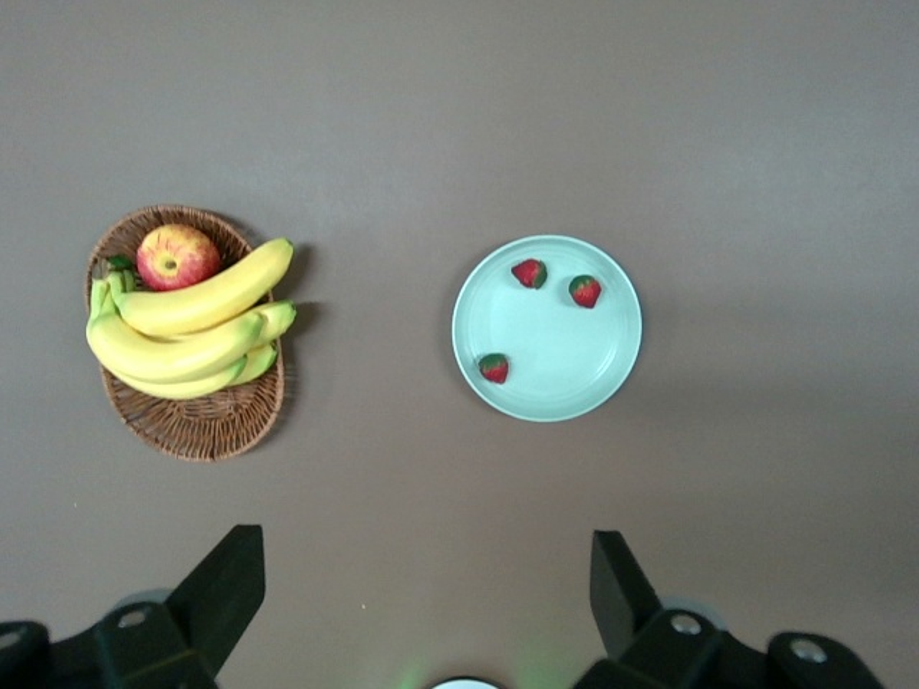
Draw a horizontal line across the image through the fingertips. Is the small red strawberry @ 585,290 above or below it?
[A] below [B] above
B
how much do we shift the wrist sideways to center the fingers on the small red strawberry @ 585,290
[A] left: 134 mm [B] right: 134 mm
B
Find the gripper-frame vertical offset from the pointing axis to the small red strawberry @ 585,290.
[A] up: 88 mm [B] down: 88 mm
A
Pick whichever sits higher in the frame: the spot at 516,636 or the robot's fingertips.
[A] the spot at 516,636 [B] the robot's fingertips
B
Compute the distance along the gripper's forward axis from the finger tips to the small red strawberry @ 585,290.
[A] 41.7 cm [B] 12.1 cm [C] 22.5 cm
A
